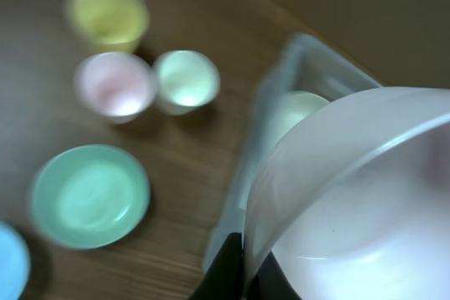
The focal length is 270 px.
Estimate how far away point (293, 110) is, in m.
0.445
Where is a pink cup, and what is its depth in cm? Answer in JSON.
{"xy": [115, 87], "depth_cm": 34.9}
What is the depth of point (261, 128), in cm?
47.8
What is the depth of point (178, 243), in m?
0.390
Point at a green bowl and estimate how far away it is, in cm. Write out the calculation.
Pixel: (91, 186)
Endpoints: (90, 145), (90, 247)
Size in the image = 247 − 145 = 102 px
True size ≈ 13.0 cm
Depth = focal length × true size / size in the image = 270 × 13.0 / 102 = 34.4 cm
